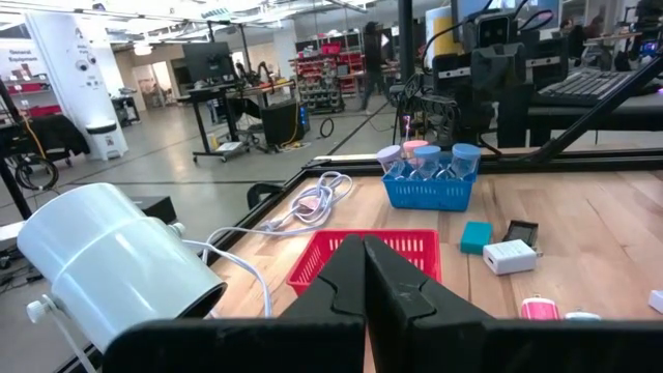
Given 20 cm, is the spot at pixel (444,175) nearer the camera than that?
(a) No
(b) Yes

a

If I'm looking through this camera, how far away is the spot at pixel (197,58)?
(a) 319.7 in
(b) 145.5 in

b

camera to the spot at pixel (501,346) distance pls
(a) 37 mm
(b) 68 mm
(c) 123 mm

a

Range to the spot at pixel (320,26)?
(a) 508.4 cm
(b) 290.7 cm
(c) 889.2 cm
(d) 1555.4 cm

a

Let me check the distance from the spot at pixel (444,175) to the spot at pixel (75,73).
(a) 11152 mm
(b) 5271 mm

b

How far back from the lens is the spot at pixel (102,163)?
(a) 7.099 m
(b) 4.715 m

b

